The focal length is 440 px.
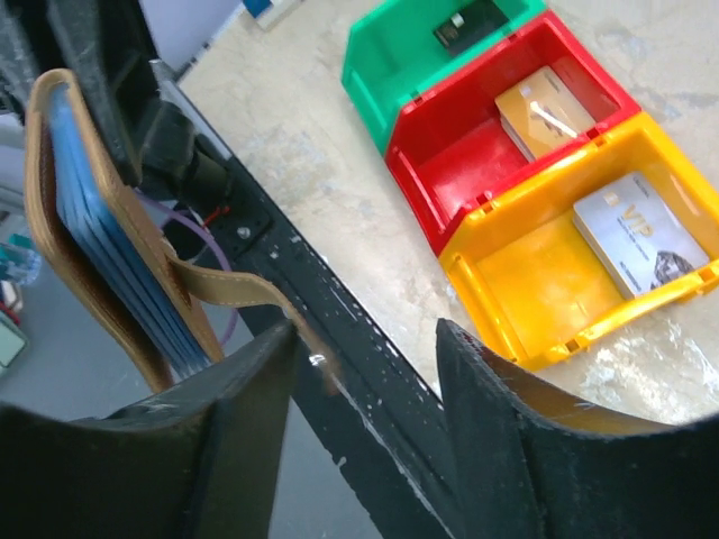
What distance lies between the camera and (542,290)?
372 mm

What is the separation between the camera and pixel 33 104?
0.430 ft

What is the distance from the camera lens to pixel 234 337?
1.595 feet

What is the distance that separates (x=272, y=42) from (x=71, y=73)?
51.9 cm

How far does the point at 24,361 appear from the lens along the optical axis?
24.74 inches

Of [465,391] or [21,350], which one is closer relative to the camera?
[465,391]

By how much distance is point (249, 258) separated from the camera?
1.665 ft

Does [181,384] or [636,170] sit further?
[636,170]

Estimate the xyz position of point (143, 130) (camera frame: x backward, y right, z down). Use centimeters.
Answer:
(-18.5, -9.5, -6.1)

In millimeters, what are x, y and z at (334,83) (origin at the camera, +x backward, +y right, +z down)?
(-526, -41, -231)

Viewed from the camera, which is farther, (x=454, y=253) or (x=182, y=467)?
(x=454, y=253)

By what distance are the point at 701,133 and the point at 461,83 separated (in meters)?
0.197

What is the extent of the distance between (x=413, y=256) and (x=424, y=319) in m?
0.062

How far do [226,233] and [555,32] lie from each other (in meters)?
0.391

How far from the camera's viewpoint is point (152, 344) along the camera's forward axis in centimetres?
14.6

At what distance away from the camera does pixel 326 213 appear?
1.589 ft

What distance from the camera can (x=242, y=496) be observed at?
89mm
